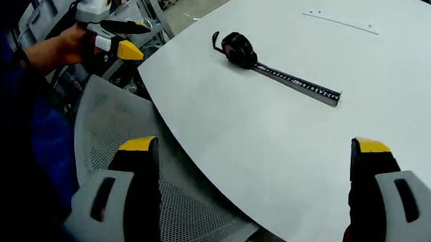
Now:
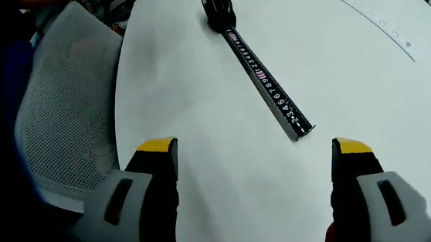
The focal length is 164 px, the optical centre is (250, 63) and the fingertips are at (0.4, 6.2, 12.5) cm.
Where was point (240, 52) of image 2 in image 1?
[274, 75]
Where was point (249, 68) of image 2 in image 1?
[286, 82]
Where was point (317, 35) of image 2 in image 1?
[312, 47]
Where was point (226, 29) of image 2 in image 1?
[253, 65]
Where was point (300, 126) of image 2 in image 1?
[335, 95]
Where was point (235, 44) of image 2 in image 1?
[267, 72]
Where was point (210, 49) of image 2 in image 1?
[250, 82]
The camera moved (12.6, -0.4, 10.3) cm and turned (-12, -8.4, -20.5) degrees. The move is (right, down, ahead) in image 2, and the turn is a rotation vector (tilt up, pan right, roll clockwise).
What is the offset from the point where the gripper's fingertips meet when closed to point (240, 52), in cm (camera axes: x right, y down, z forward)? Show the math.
In image 1: (274, 75)
Lens distortion: small
Corrected for the turn = (274, 75) rotated by (12, 8.4, 20.5) degrees = (299, 53)
Disparity in x = 299 - 240 = 59 px
Pixels from centre = 299 - 250 = 49 px
Depth = (focal length × move right - pixels from centre × move ahead) / disparity = (164 × 12.6 - 49 × 10.3) / 59 = (2066.4 - 504.7) / 59 = 1561.7 / 59 = 26.5 cm
Right of the camera = (x - centre x) × depth / focal length = (240 - 250) × 26.5 / 164 = -1.6 cm
Down from the camera = (y - centre y) × depth / focal length = (52 - 63) × 26.5 / 164 = -1.8 cm
From the fingertips = (right, down, depth) - fingertips = (-1.6, -1.8, 26.5) - (0.4, 6.2, 12.5) = (-2.0, -8.0, 14.0) cm
Between the fingers? no
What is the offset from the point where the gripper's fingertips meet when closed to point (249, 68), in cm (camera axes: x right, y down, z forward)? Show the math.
In image 1: (286, 82)
Lens distortion: small
Corrected for the turn = (286, 82) rotated by (12, 8.4, 20.5) degrees = (308, 64)
Disparity in x = 308 - 249 = 59 px
Pixels from centre = 308 - 250 = 58 px
Depth = (focal length × move right - pixels from centre × move ahead) / disparity = (164 × 12.6 - 58 × 10.3) / 59 = (2066.4 - 597.4) / 59 = 1469 / 59 = 24.9 cm
Right of the camera ≈ -0.3 cm
Down from the camera ≈ 0.7 cm
From the fingertips = (right, down, depth) - fingertips = (-0.3, 0.7, 24.9) - (0.4, 6.2, 12.5) = (-0.7, -5.5, 12.4) cm
Between the fingers? no
